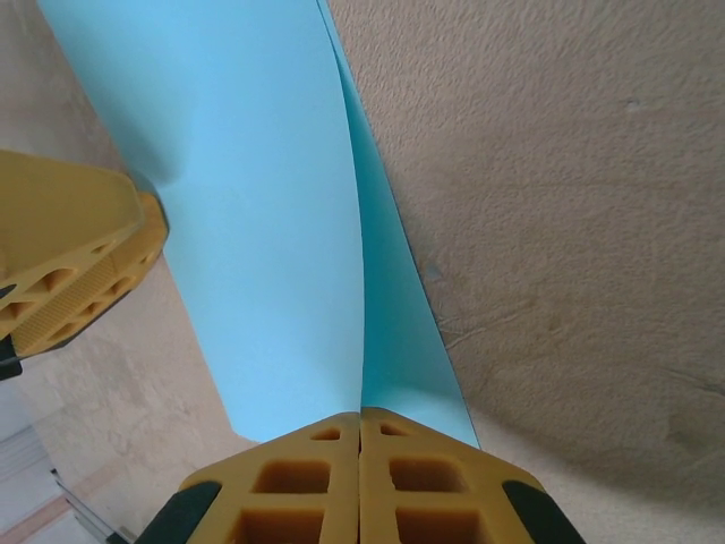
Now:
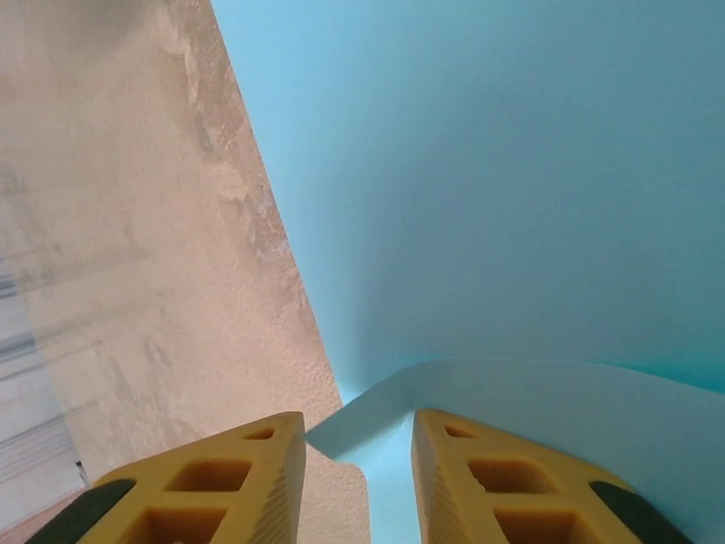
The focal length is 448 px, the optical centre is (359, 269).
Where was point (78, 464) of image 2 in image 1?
[53, 471]
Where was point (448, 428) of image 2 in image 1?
on the gripper
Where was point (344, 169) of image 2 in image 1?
[105, 43]
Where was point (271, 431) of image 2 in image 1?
on the gripper
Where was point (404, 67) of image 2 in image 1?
out of view
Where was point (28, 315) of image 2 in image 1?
out of view
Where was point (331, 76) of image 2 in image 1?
out of view
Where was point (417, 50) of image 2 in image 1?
out of view
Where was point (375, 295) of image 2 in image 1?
[144, 128]
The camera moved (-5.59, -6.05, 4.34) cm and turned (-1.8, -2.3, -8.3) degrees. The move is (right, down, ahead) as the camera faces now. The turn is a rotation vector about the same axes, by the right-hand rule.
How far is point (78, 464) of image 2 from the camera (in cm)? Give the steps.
In image 1: (53, 471)
Lens distortion: small
Without the rotation = (53, 471) rotated by (1.8, 2.3, 8.3) degrees = (58, 406)
Shift in y = 406 − 464 = -58 px
Pixels from centre = 406 − 269 = 137 px
Depth = (focal length × move down − pixels from centre × move ahead) ÷ shift = (448 × (-6.05) − 137 × 4.34) ÷ (-58) = (-2710.4 − 594.58) ÷ (-58) = -3304.98 ÷ (-58) = 57.0 cm
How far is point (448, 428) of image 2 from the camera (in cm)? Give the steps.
In image 1: it moves with the camera, so can't triangulate
Estimated depth ≈ 8.2 cm
